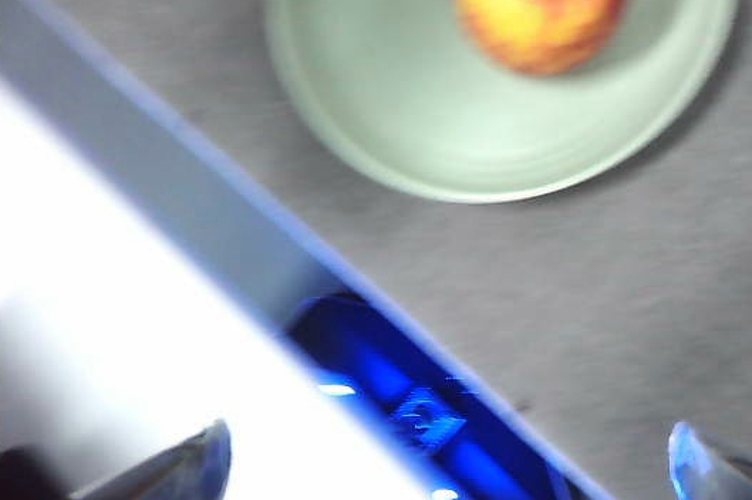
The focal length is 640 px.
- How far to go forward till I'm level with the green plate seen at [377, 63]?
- That'd be 21.8 cm.
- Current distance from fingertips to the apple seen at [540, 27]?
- Distance is 17.1 cm.
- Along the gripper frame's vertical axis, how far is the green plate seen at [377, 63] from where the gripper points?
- It's 7.5 cm up.
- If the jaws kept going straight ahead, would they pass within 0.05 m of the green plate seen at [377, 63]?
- no
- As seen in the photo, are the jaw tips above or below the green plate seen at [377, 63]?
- In the photo, the jaw tips are below the green plate seen at [377, 63].
